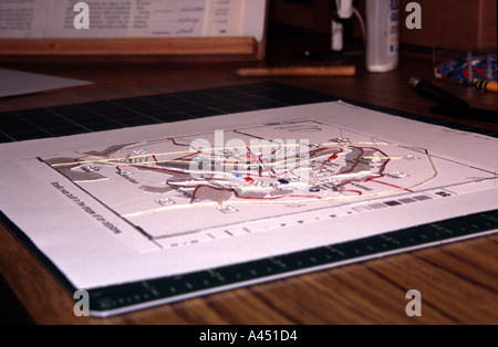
What's the depth of the pencil at <297, 71> in this frame (cm)?
159.8cm
How much distance separates the camera from pixel <449, 229> (cm)?
99.4cm
What depth would a depth sensor at the camera report for pixel <475, 276> (cm)?
94.5cm
